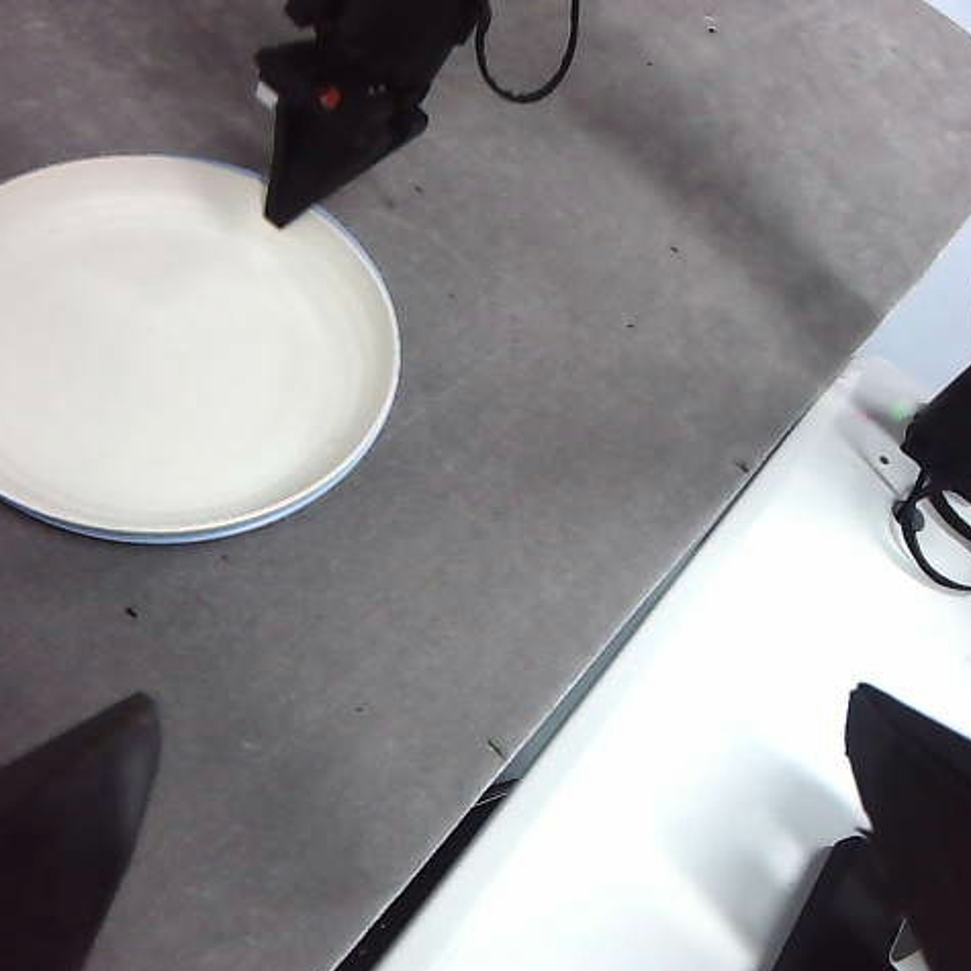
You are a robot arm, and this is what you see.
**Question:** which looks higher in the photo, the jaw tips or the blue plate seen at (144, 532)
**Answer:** The blue plate seen at (144, 532)

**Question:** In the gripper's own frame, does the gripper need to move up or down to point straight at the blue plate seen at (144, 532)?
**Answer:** Down

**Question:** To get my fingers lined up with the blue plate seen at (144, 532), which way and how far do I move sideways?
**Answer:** Left 14.9 cm

